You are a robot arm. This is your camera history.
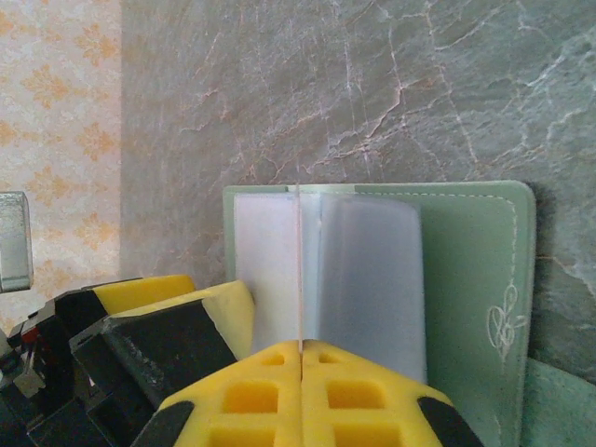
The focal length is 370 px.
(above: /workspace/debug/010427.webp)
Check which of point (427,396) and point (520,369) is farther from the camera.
Point (520,369).
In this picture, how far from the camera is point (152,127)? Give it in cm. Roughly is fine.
About 39 cm.
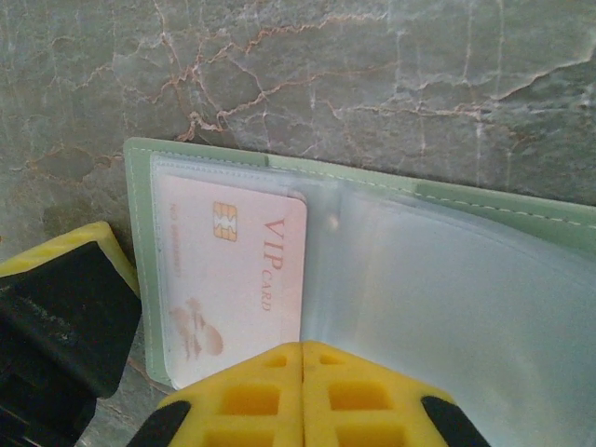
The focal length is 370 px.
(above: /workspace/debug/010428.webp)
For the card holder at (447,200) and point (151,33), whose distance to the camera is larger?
Point (151,33).
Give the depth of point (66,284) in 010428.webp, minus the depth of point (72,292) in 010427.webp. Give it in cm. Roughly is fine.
-10 cm.
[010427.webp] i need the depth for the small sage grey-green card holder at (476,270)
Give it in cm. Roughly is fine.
About 10 cm.
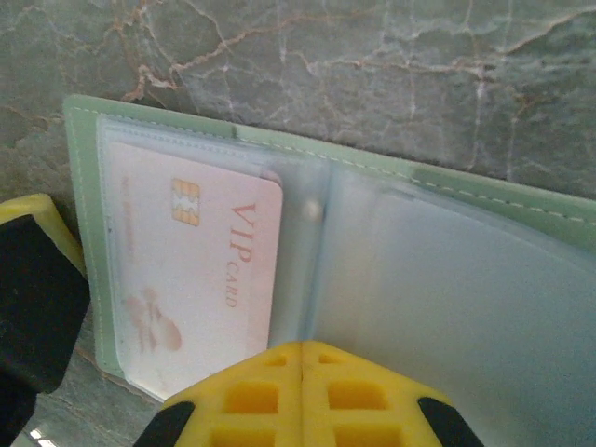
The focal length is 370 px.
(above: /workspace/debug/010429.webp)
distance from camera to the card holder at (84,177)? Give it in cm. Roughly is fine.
About 12 cm.
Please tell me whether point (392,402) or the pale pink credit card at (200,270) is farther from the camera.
The pale pink credit card at (200,270).
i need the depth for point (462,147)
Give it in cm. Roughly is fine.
About 7 cm.
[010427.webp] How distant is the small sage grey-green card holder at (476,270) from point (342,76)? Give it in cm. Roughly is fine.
About 9 cm.
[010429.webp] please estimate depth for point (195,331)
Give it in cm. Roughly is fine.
About 11 cm.
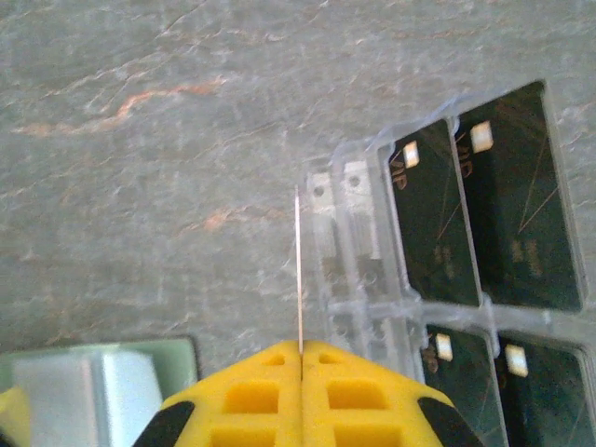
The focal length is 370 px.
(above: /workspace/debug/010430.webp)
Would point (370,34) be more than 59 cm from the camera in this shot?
No.
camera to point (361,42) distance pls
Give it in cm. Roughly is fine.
About 26 cm.
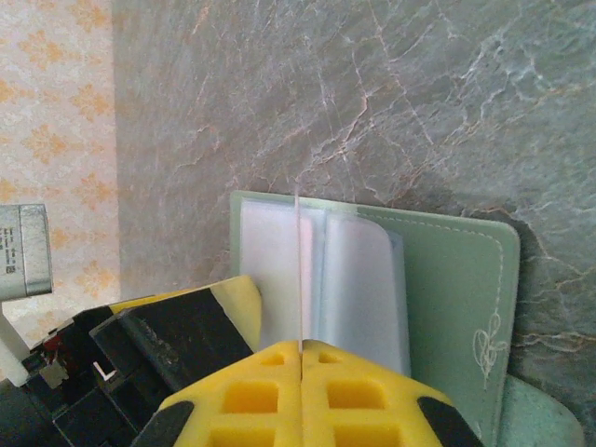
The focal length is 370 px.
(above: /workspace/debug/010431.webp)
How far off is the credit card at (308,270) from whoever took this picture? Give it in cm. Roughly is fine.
About 15 cm.
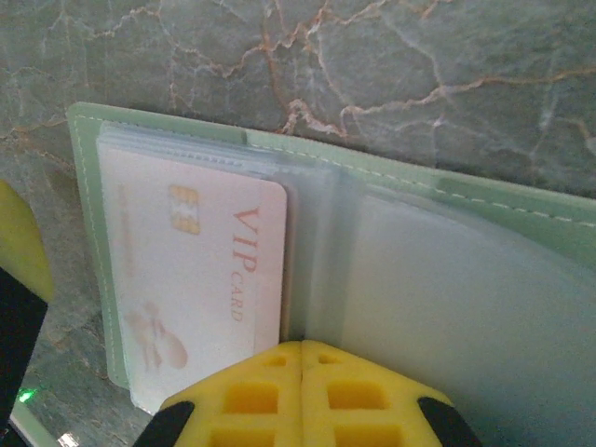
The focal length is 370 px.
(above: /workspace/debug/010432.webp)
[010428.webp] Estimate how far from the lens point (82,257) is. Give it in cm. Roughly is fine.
About 13 cm.
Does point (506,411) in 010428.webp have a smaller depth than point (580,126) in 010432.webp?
No.
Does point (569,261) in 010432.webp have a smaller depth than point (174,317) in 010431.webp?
Yes.
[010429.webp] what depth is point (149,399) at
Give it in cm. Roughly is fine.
About 15 cm.
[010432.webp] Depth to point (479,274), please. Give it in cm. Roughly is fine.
About 7 cm.
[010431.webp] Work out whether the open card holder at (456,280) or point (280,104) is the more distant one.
Point (280,104).
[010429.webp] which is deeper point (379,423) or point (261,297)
Point (261,297).
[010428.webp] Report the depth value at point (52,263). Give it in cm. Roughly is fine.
About 12 cm.
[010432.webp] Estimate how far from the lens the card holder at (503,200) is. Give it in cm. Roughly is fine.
About 6 cm.
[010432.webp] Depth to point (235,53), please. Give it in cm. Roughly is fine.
About 8 cm.
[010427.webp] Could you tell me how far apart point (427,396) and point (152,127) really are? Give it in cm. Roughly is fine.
About 39 cm.
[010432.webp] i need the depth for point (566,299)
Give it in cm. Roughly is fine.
About 6 cm.
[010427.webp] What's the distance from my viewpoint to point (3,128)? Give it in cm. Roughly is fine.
About 50 cm.
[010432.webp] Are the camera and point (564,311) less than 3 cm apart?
No.
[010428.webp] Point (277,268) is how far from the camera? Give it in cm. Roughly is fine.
About 11 cm.
